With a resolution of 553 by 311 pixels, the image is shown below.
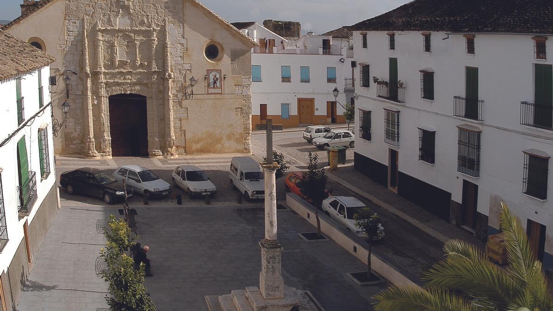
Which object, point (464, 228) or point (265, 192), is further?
point (464, 228)

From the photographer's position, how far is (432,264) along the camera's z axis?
78.1ft

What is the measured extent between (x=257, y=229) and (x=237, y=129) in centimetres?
1222

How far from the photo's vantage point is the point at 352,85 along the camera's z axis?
55.6 m

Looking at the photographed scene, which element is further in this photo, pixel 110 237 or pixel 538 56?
pixel 538 56

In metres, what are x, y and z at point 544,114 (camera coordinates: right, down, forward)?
(8.87, -1.34, 23.42)

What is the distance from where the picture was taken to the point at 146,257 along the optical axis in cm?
2223

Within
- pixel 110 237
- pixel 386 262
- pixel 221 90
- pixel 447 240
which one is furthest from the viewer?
pixel 221 90

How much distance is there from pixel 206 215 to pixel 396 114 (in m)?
10.6

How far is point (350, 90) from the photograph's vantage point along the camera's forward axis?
55.9 m

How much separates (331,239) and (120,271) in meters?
12.4

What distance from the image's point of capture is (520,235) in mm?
12445

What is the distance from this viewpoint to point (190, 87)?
3831 cm

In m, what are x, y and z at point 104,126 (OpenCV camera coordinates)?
(-9.20, -1.53, 37.91)

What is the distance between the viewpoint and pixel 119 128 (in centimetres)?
3916

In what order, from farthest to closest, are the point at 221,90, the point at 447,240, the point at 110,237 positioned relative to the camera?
the point at 221,90
the point at 447,240
the point at 110,237

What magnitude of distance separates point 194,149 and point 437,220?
14895 mm

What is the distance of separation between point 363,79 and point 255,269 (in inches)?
656

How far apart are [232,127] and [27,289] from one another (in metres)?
20.4

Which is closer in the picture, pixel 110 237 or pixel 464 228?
pixel 110 237

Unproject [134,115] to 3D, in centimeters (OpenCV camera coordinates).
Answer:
(-786, -219, 3922)

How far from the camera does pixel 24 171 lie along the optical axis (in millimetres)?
21312

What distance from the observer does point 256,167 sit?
32.7 metres
